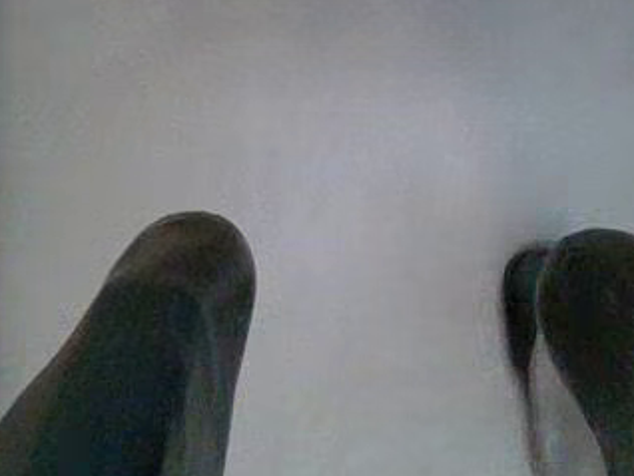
In this picture, how far from the camera is the pale floor at pixel (345,110)?

About 65.6 centimeters.

In this picture, how far from the camera is the point at (525,138)?

About 64.1 centimeters.

In this picture, how far from the camera is the point at (168,409)?

About 6.3 centimeters.

In this picture, how far from the camera is the point at (224,236)?

About 9.8 centimeters.

In this picture, how far from the camera is the point at (395,445)?

About 68.1 centimeters.

In this picture, how far from the camera is the point at (321,232)?

About 66.8 centimeters.

